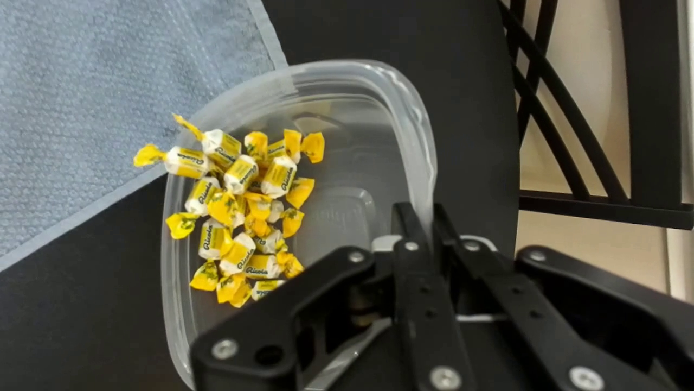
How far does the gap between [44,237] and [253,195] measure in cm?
13.1

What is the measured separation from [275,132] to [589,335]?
0.620 ft

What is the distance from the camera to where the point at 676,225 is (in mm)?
468

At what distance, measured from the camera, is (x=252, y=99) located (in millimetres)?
232

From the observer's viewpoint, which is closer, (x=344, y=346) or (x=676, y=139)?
(x=344, y=346)

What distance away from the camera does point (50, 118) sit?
0.230 meters

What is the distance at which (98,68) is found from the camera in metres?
0.240

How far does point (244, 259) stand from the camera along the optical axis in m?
0.227

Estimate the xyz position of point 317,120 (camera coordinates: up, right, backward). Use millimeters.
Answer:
(44, -18, -230)

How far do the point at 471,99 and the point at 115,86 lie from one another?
13.68 inches

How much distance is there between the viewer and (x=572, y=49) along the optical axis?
547 millimetres

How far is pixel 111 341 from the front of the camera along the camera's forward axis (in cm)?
26.7

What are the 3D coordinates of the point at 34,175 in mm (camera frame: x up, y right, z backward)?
(12, -182, -230)

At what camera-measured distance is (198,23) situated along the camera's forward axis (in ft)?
0.883

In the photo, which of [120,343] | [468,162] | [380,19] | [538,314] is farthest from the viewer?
[468,162]

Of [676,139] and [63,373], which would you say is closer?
[63,373]

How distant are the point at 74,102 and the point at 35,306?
12.6 centimetres
